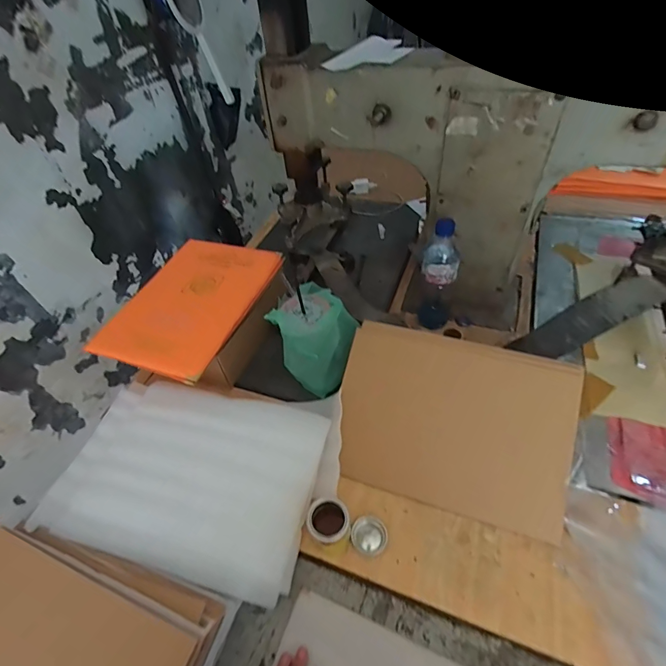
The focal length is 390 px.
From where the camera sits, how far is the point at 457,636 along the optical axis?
0.471 meters

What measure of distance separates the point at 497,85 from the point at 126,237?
3.511ft

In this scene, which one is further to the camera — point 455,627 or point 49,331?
point 49,331

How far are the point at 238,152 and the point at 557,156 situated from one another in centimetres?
128.2

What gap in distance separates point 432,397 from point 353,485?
183 mm

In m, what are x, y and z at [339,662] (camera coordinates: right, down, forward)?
(0.006, 0.398, 0.465)

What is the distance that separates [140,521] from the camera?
0.550 metres

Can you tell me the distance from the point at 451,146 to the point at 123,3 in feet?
3.255

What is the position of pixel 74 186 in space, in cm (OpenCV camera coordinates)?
(-67.5, -38.1, 99.6)

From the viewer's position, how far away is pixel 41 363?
1.022 metres

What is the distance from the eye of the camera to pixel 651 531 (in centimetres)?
51.7

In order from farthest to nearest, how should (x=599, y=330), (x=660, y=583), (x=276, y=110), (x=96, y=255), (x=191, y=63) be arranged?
(x=191, y=63) > (x=96, y=255) > (x=276, y=110) > (x=599, y=330) > (x=660, y=583)

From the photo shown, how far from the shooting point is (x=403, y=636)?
18.64 inches

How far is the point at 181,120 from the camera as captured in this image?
1.260m

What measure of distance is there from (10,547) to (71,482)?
101mm

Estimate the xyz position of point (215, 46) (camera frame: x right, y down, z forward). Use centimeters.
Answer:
(-40.7, -98.6, 134.0)

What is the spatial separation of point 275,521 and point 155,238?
1.066 meters

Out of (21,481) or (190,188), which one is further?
(190,188)

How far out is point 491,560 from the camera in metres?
0.516

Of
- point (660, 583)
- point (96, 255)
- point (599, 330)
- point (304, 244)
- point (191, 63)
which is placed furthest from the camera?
point (191, 63)

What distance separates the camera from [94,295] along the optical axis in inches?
44.02

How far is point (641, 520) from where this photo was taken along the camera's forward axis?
1.728ft

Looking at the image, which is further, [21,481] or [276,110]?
[21,481]
